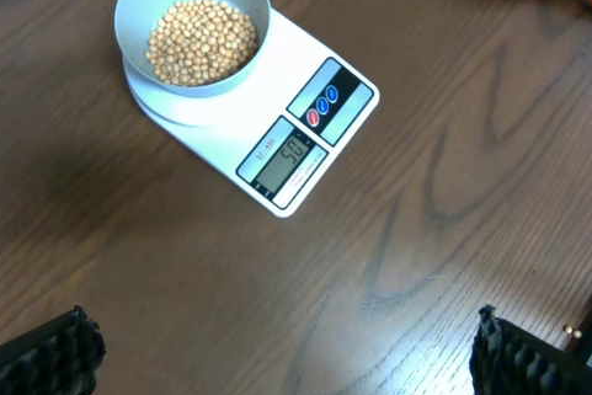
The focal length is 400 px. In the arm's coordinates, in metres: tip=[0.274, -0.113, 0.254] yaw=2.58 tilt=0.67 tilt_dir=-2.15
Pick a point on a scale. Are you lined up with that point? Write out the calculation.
Scale: pixel (268, 131)
Where the gripper would land, going straight down: (282, 298)
Error right in the picture ≈ -0.015 m
Error up in the picture ≈ 0.145 m
Picture right, in the arm's axes = (cos(yaw), sin(yaw)) = (cos(2.58), sin(2.58)) = (-0.846, 0.533)
Picture up, in the arm's axes = (-sin(yaw), cos(yaw)) = (-0.533, -0.846)
Move = error right × picture right + error up × picture up = -0.015 × (-0.846, 0.533) + 0.145 × (-0.533, -0.846) = (-0.065, -0.131) m
New position = tip + move = (0.274, -0.113) + (-0.065, -0.131) = (0.209, -0.244) m
Length of the move = √((-0.065)² + (-0.131)²) = 0.146 m
Lined up (within 0.02 m)? 0.146 ≥ 0.02, so no
